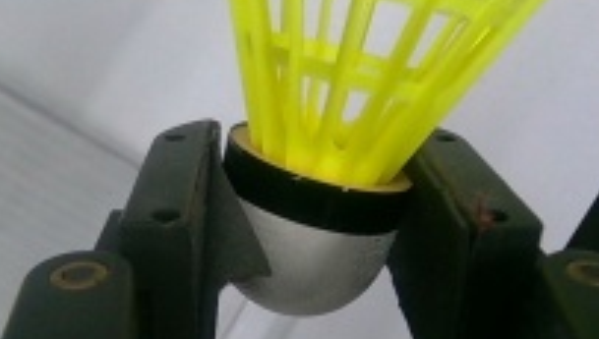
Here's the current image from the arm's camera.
Query: Estimate how far from the lens the spot at pixel <184, 1> is.
Result: Roughly 25.2 cm
Query: Please report the distance between the lens and the spot at pixel <243, 260>.
Result: Roughly 10.0 cm
Query: please estimate depth for the spot at pixel <54, 281>
Result: Roughly 7.4 cm
Query: Which one is closer up, the spot at pixel <302, 125> or the spot at pixel <169, 13>?
Result: The spot at pixel <302, 125>
Query: What's the distance to the spot at pixel <101, 16> from the camera position?
Result: Roughly 23.9 cm
